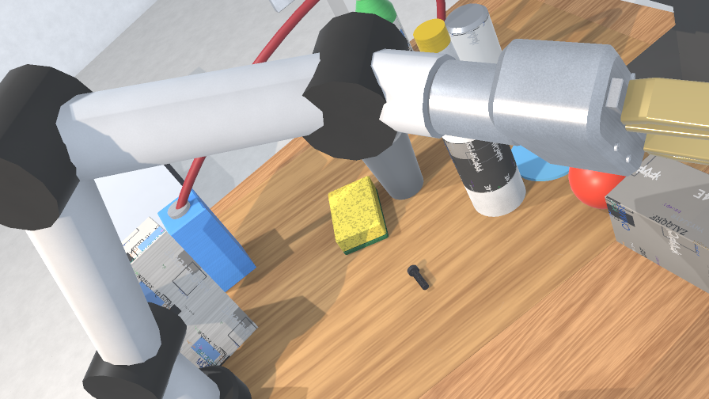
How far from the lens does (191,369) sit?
663mm

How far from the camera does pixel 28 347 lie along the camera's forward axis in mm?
2396

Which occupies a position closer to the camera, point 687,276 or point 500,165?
point 687,276

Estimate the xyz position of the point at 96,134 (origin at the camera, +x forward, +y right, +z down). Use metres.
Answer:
(0.412, -0.156, -0.039)

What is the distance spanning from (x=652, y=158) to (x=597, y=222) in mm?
91

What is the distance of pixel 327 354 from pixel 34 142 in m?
0.409

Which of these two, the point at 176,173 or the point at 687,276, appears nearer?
the point at 687,276

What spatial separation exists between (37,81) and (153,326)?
0.844ft

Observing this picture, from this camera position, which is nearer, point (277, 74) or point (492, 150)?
point (277, 74)

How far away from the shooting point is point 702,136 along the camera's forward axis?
328 millimetres

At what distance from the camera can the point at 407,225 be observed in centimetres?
79.1

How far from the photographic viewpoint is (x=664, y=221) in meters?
0.573

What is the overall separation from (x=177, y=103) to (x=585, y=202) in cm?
42.5

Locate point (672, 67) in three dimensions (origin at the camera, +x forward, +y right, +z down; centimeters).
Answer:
(76.6, 35.7, -14.8)

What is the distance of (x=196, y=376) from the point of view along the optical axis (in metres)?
0.667

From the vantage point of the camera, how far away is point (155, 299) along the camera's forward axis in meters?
0.685

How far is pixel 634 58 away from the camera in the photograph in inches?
32.14
